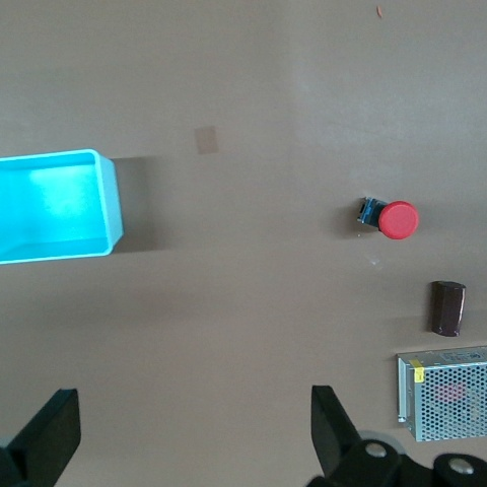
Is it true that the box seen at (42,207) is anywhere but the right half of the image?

yes

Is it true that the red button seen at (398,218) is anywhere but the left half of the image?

yes

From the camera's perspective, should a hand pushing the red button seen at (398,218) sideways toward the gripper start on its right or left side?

right

